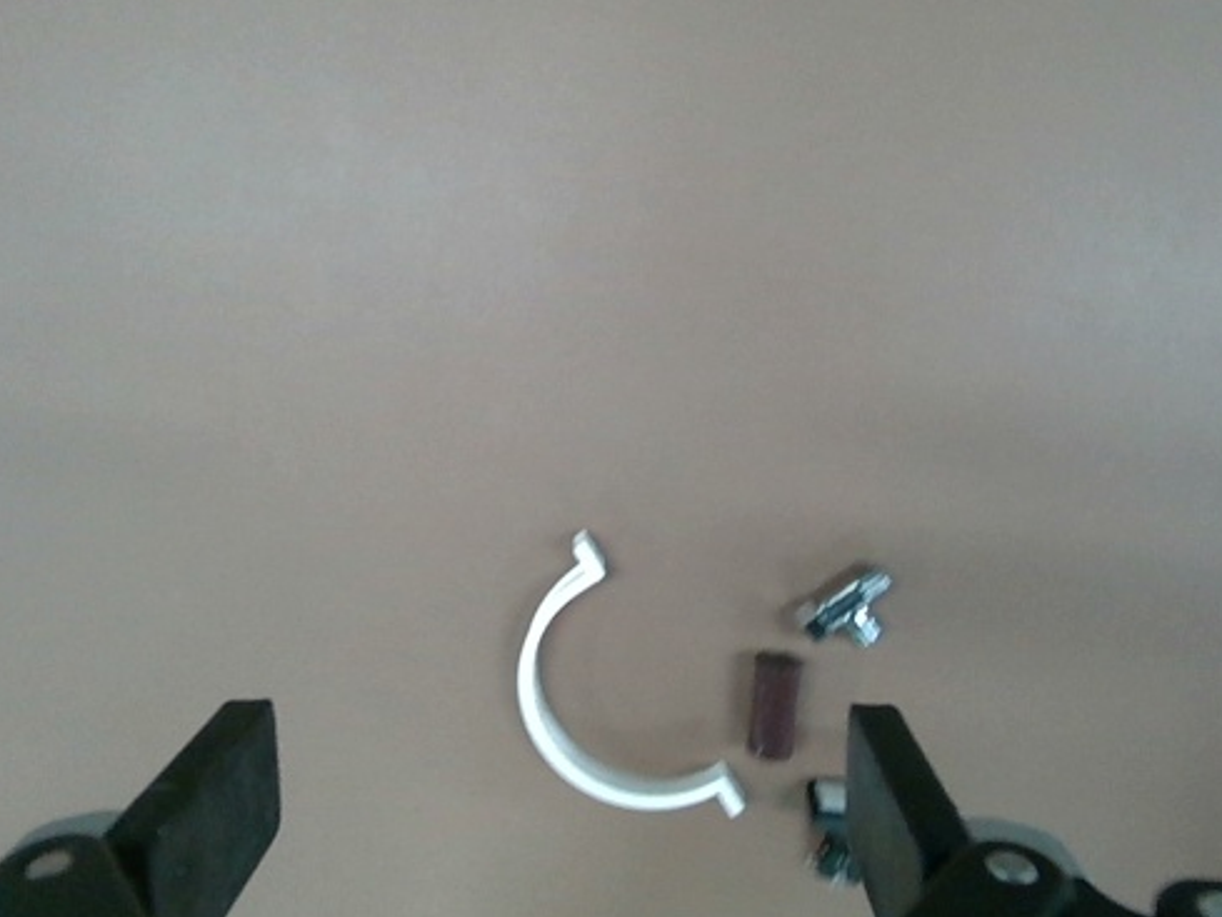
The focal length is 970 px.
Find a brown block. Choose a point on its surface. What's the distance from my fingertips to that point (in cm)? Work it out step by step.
Where the fingertips would meet: at (561, 759), depth: about 16.4 cm
Brown block: at (770, 703), depth: about 59.0 cm
Forward = object depth - fingertip depth = 59.0 - 16.4 = 42.6 cm
Right of the fingertips: about 10.1 cm
Down from the fingertips: about 12.7 cm
Distance = sqrt(forward^2 + right^2 + down^2) = sqrt(42.6^2 + 10.1^2 + 12.7^2) = 45.6 cm
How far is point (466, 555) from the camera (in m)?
0.61
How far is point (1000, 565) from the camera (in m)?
0.60
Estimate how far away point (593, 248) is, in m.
0.59
